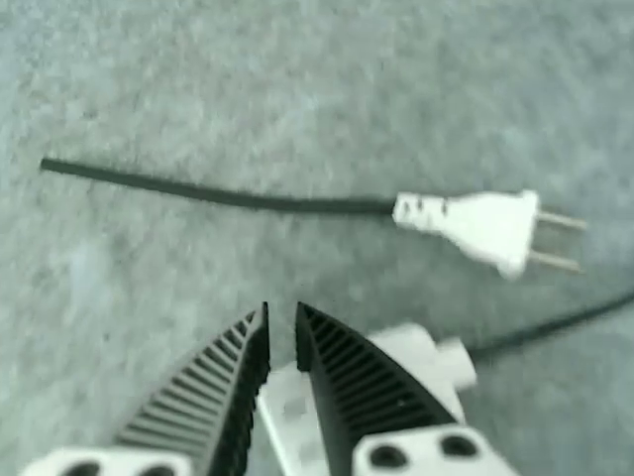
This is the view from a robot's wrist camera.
The camera is separated from the loose plug near <476, 226> by 13 cm.
The camera is separated from the spot at pixel <539, 408> by 12 cm.
The camera is separated from the spot at pixel <46, 123> by 18 cm.
The camera is separated from the spot at pixel <465, 394> by 13 cm.
The camera is separated from the spot at pixel <385, 293> by 14 cm.
